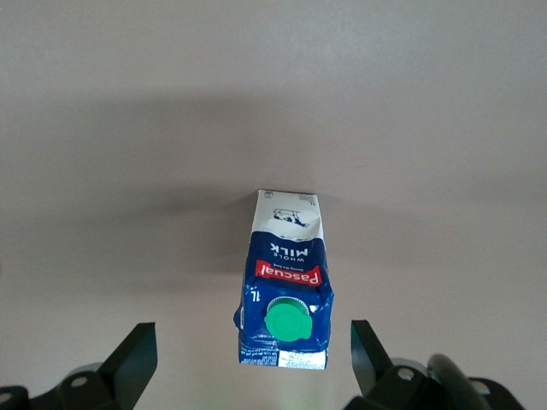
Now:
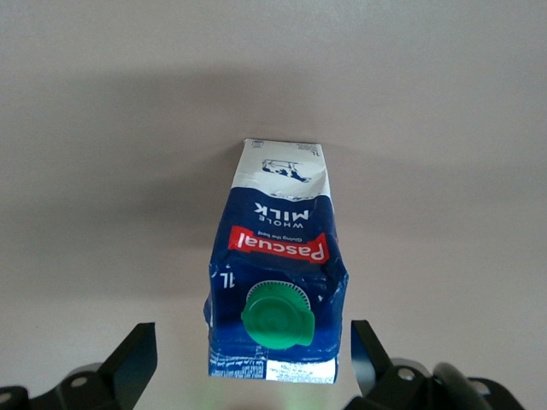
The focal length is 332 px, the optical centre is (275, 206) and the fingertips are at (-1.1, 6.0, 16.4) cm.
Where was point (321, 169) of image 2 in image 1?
[317, 217]
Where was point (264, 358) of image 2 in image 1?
[278, 349]
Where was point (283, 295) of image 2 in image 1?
[291, 306]
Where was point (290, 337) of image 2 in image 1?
[296, 334]
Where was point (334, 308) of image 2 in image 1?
[325, 316]
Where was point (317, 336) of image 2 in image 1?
[313, 334]
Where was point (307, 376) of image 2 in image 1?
[306, 363]
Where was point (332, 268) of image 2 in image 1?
[323, 289]
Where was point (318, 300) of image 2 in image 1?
[314, 310]
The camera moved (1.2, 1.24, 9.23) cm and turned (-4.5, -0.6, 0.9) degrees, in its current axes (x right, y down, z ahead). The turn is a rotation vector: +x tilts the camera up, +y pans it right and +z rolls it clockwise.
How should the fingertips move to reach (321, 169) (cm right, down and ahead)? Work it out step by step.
Same point in image 1: (317, 217)
Lens distortion: small
With the camera's turn undone = (317, 217) rotated by (4.5, 0.6, -0.9) degrees = (321, 190)
Parallax in y = 190 - 169 = 21 px
Pixels from centre = 190 - 206 = -16 px
Depth = (focal length * move down - pixels from centre * move ahead) / parallax = (332 * 1.24 - (-16) * 9.23) / 21 = (411.68 - (-147.68)) / 21 = 559.36 / 21 = 26.6 cm
Right of the camera = (x - centre x) * depth / focal length = (321 - 275) * 26.6 / 332 = 3.7 cm
Down from the camera = (y - centre y) * depth / focal length = (169 - 206) * 26.6 / 332 = -3.0 cm
From the fingertips = (right, down, depth) - fingertips = (3.7, -3.0, 26.6) - (-1.1, 6.0, 16.4) = (4.8, -9.0, 10.2) cm
Between the fingers? no
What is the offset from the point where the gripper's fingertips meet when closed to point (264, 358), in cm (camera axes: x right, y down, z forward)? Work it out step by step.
Same point in image 1: (278, 349)
Lens distortion: small
With the camera's turn undone = (278, 349) rotated by (4.5, 0.6, -0.9) degrees = (283, 319)
Parallax in y = 319 - 358 = -39 px
Pixels from centre = 319 - 206 = 113 px
Depth = (focal length * move down - pixels from centre * move ahead) / parallax = (332 * 1.24 - 113 * 9.23) / (-39) = (411.68 - 1042.99) / (-39) = -631.31 / (-39) = 16.2 cm
Right of the camera = (x - centre x) * depth / focal length = (264 - 275) * 16.2 / 332 = -0.5 cm
Down from the camera = (y - centre y) * depth / focal length = (358 - 206) * 16.2 / 332 = 7.4 cm
From the fingertips = (right, down, depth) - fingertips = (-0.5, 7.4, 16.2) - (-1.1, 6.0, 16.4) = (0.6, 1.4, -0.2) cm
Between the fingers? maybe
